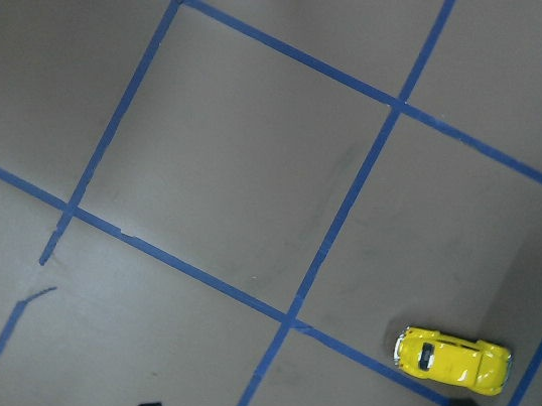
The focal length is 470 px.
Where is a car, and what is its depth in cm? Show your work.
Pixel: (428, 355)
Endpoints: (395, 344), (508, 374)
Span in pixels = sqrt((508 - 395)^2 + (374 - 344)^2) = 117 px
Physical span ≈ 10.9 cm
Depth = focal length * physical span / span in pixels = 470 * 10.9 / 117 = 43.8 cm
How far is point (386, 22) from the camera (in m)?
0.461
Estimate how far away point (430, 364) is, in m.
0.438
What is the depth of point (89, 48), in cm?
46.6
